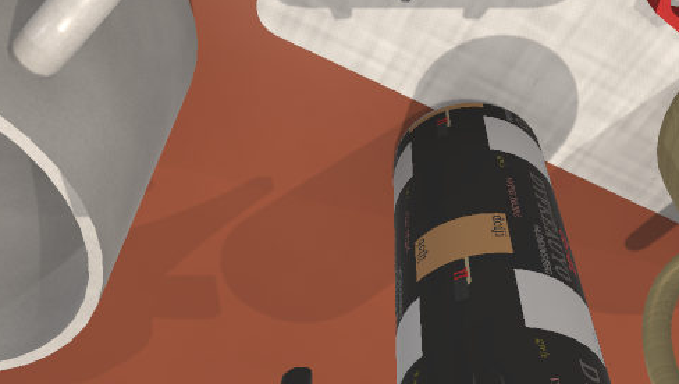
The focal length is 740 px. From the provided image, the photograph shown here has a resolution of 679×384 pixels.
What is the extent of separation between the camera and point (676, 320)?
31.1 cm

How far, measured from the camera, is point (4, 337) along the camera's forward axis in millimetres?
192

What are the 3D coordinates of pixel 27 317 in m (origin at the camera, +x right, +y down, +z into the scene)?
(-0.080, 0.032, 0.195)

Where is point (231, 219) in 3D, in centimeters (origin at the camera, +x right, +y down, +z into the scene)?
(-4.1, 1.1, 28.8)

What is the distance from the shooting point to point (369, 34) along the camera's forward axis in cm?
23.9

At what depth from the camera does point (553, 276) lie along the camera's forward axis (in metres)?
0.183

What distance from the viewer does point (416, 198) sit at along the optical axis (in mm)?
220

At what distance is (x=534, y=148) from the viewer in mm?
239

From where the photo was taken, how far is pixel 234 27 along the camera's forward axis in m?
0.241

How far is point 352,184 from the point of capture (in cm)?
27.6

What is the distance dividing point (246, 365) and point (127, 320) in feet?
0.186

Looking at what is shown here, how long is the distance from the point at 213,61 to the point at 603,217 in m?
0.156
